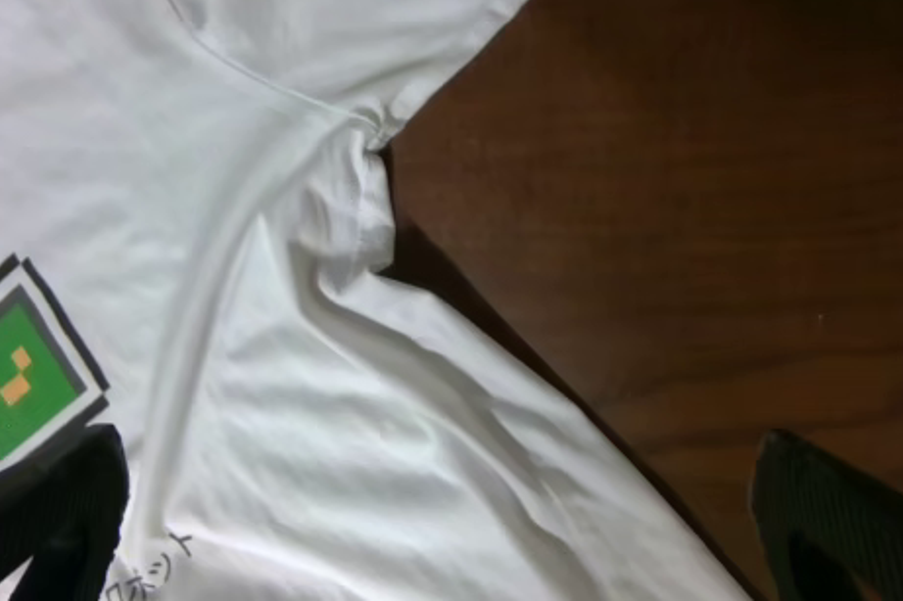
So in this frame, is the gripper off to the right or the left of the white fabric at (140,65)?
Right
Will moving the gripper forward by 100 mm undershoot the white fabric at (140,65) at the fingertips?
Yes
Considering only down and up in the image, which one backs the gripper off from the white fabric at (140,65)?
Down
